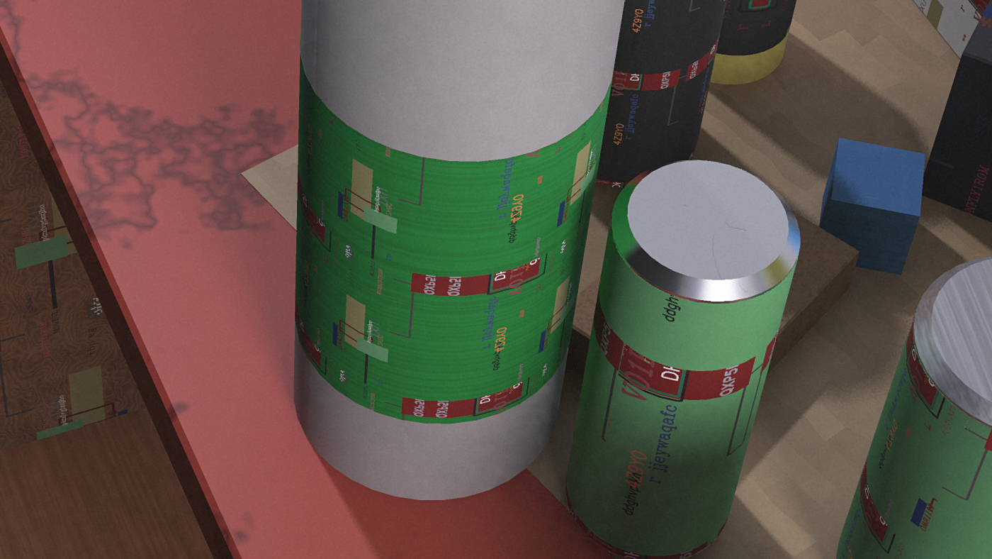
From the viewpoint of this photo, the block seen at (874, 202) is 790 millimeters away.
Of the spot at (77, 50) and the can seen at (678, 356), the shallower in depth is the can seen at (678, 356).
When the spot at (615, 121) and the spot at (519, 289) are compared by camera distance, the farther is the spot at (615, 121).
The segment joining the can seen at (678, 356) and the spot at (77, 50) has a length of 314 millimeters.
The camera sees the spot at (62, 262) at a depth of 1650 millimeters.
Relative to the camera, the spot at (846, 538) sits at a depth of 709 millimeters.
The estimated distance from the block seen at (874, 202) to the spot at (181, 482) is 253 millimeters.
